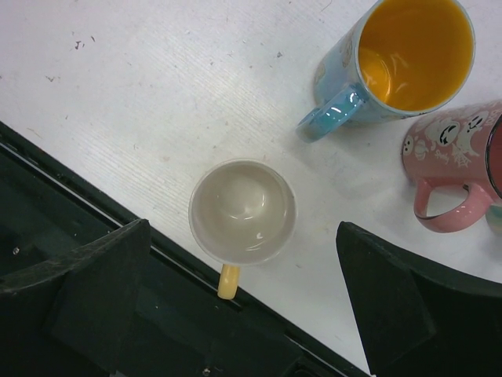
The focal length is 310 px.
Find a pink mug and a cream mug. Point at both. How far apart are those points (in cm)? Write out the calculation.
Pink mug: at (463, 157), depth ≈ 23.4 cm
Cream mug: at (243, 211), depth ≈ 32.7 cm
Offset in the image plane ≈ 17.7 cm
Depth offset = 32.7 - 23.4 = 9.3 cm
Straight-line distance = √(offset in the image plane² + depth offset²) = √(17.7² + 9.3²) = 20.0 cm
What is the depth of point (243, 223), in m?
0.327
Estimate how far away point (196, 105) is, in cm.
31.4
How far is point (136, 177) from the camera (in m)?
0.319
